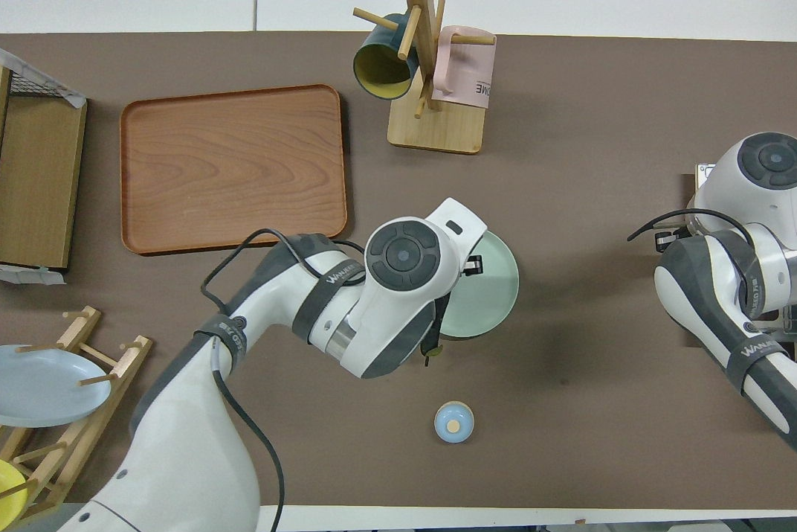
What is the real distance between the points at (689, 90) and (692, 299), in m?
0.528
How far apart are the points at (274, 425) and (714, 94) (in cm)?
92.9
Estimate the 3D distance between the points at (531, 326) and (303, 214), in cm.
42.3
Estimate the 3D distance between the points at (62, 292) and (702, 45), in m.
1.165
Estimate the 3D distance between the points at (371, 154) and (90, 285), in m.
0.514
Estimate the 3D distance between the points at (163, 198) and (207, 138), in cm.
12.3
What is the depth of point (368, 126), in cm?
87.7
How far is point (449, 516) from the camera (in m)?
0.818
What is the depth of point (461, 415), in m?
0.804
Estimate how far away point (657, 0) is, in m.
0.892
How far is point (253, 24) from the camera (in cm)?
88.6
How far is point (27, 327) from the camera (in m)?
0.843
